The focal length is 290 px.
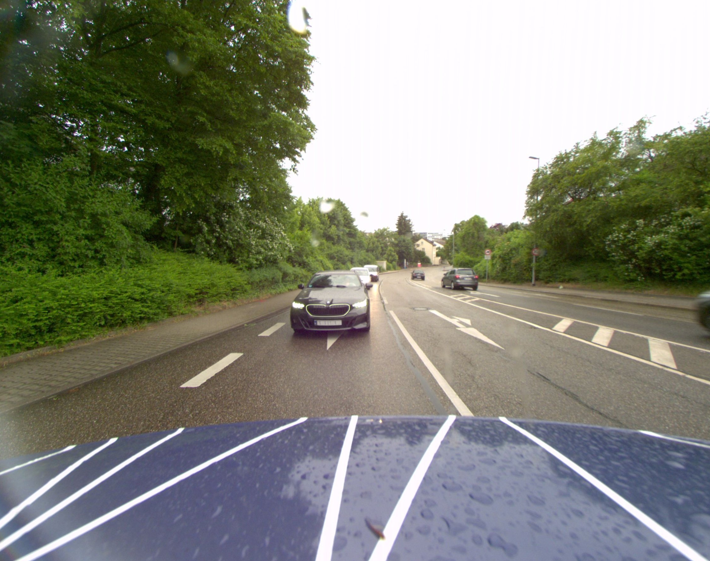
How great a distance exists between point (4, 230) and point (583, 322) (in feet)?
46.5

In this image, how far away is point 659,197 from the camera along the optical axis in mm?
12975

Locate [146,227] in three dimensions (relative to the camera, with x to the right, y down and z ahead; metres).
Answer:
(-5.53, -1.42, 7.60)

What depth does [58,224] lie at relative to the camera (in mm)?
6178

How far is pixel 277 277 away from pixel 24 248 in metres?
9.45

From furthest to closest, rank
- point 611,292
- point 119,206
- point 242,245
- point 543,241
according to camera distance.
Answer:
point 543,241, point 611,292, point 242,245, point 119,206

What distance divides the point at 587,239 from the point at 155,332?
23944 mm

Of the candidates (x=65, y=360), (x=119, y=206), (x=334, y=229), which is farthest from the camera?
(x=334, y=229)

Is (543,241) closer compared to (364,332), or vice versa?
(364,332)

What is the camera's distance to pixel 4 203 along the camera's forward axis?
238 inches

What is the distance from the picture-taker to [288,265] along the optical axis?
20.6 meters

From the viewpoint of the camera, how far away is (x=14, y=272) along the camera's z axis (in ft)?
17.5

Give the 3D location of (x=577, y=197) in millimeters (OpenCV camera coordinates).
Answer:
(15468, -5758, 19914)

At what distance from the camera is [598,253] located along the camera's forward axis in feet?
64.6

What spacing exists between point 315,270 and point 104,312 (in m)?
17.7

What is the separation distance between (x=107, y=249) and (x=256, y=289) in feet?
22.2

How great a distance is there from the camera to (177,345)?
6232 millimetres

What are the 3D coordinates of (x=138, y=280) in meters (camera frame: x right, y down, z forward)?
(-5.14, 0.00, 6.83)

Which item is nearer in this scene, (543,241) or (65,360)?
(65,360)

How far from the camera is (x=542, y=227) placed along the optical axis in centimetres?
1929

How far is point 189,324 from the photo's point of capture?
818 cm

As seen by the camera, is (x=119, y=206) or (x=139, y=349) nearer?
(x=139, y=349)

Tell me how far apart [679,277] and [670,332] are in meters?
8.61
